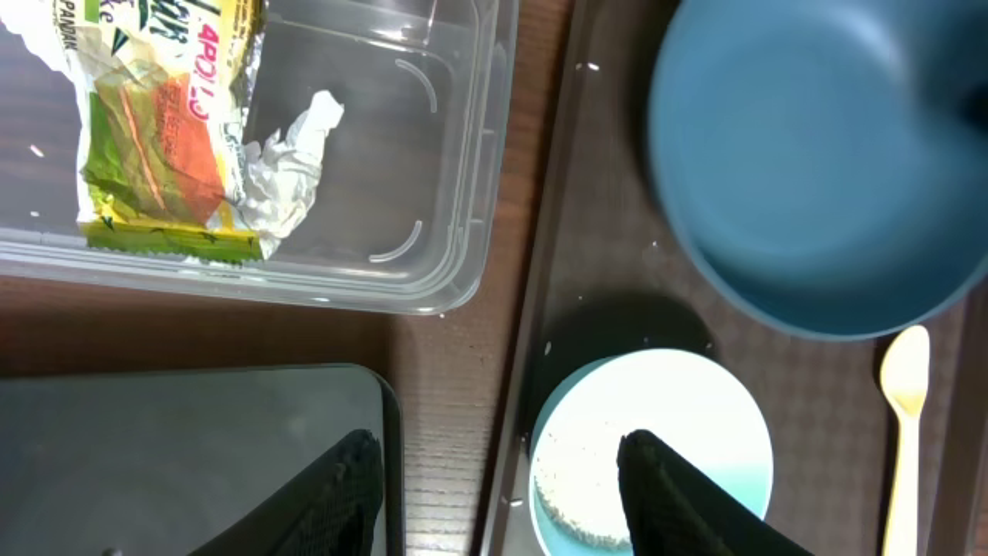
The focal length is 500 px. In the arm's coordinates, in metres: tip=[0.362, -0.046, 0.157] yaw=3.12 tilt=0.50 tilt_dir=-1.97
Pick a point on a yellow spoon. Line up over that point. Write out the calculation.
Yellow spoon: at (906, 355)
Going straight down, the gripper lands at: (431, 347)
Offset right in the picture: about 0.281 m
Offset up in the picture: about -0.007 m
Picture right, in the arm's axes = (cos(yaw), sin(yaw)) = (cos(3.12), sin(3.12)) = (-1.000, 0.022)
Picture up, in the arm's axes = (-sin(yaw), cos(yaw)) = (-0.022, -1.000)
Move = offset right * picture right + offset up * picture up = 0.281 * (-1.000, 0.022) + (-0.007) * (-0.022, -1.000) = (-0.281, 0.013) m
New position = tip + move = (0.362, -0.046) + (-0.281, 0.013) = (0.081, -0.033) m
Length of the move = sqrt((-0.281)^2 + 0.013^2) = 0.281 m
Lined up already (within 0.02 m)? 0.281 >= 0.02, so no
